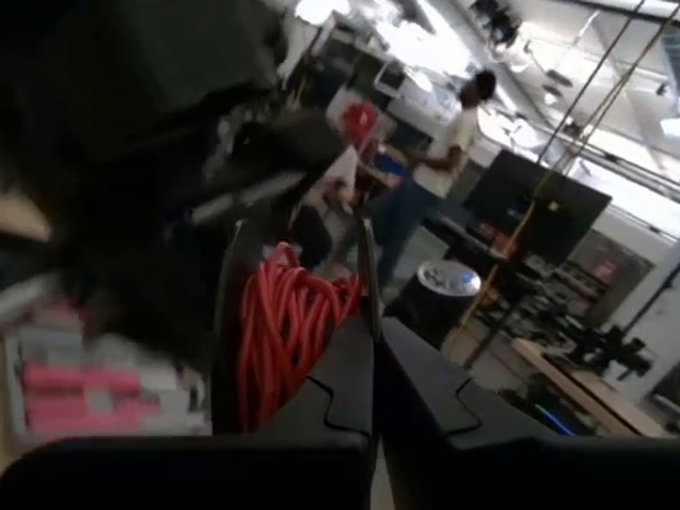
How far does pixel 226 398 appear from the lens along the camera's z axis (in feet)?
0.361

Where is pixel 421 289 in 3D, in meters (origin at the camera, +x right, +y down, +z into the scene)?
(0.156, 0.066, 0.913)

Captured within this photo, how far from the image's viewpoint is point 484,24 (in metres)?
4.728

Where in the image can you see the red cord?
(287, 335)

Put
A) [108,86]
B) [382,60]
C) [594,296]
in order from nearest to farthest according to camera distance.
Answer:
[108,86], [594,296], [382,60]

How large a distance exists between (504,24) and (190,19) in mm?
5340

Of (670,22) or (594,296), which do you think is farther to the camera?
(594,296)

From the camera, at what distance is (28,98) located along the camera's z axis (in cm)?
14.6

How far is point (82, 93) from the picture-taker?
138mm

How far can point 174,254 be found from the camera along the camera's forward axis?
0.161 meters

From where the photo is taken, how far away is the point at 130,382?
1.518 feet

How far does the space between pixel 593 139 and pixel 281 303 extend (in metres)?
5.386

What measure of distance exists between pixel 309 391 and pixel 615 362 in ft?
9.566

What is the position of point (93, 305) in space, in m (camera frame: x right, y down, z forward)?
(-0.079, 0.016, 0.149)

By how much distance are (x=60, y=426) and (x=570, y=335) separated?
2504 mm

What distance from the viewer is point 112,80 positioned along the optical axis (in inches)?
5.05

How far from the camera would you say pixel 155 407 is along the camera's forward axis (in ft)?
1.486

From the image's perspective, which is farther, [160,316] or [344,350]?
[160,316]
